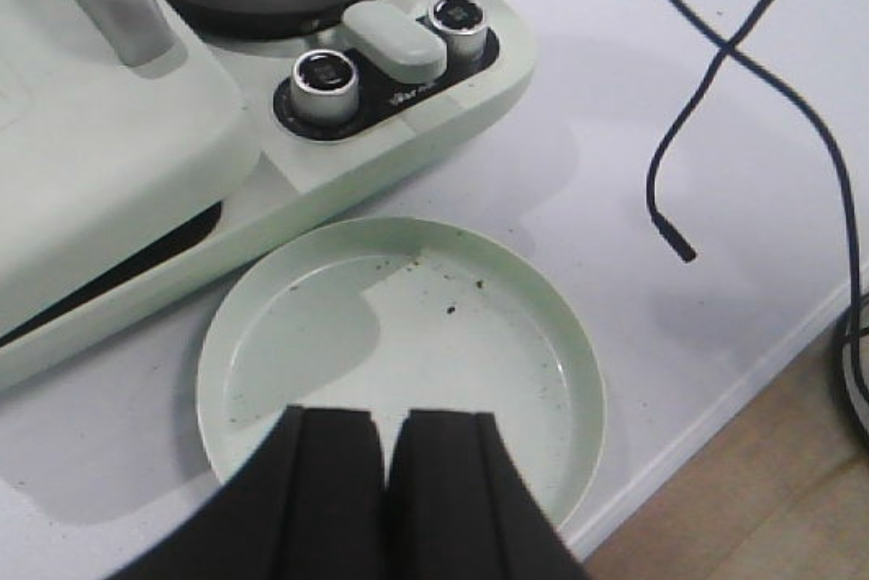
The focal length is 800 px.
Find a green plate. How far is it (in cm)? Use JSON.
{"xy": [387, 317], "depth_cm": 40.1}
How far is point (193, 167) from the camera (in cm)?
31.3
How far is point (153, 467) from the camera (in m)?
0.35
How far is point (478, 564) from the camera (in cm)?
7.7
